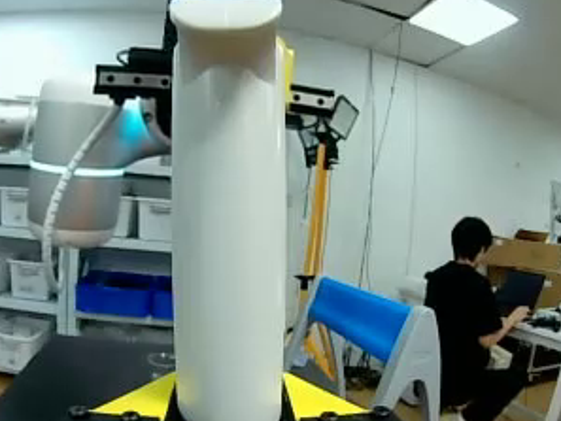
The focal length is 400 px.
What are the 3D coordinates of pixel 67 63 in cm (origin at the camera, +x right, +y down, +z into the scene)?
(-150.0, -109.5, 244.0)

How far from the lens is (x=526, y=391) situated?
2.517m

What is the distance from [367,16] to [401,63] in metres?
0.754

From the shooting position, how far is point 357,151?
119.50 inches

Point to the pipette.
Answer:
[229, 265]

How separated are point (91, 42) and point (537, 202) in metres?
4.423

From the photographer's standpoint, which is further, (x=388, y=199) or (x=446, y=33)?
(x=388, y=199)

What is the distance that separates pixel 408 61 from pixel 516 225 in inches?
75.93

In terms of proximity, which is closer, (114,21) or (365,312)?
(365,312)

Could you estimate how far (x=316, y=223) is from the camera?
227.0cm

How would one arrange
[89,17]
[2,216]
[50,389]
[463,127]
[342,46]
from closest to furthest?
[50,389], [2,216], [89,17], [342,46], [463,127]

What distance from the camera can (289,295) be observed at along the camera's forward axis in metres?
2.814

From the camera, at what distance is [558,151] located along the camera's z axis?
3804 millimetres

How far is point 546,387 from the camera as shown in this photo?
2.550 meters

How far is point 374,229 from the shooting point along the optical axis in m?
3.061

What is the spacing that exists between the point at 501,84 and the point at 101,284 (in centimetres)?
381.0

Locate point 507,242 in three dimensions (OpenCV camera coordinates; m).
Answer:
(2.013, 0.249, 3.108)

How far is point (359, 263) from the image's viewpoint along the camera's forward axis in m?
3.008
